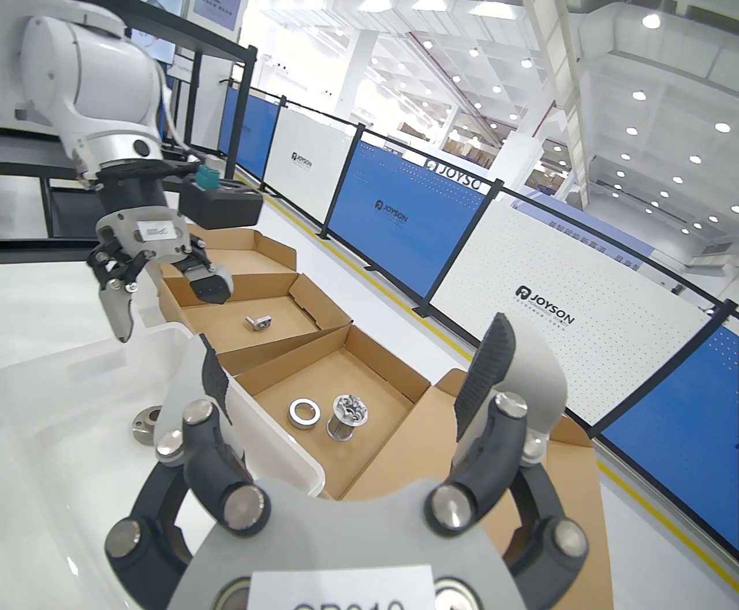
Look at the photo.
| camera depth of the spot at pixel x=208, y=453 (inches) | 3 |
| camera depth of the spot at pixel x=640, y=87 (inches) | 133 |
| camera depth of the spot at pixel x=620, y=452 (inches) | 54 |
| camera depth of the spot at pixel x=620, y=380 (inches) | 54 |
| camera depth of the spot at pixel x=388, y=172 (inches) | 85 |
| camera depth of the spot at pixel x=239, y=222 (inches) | 10 |
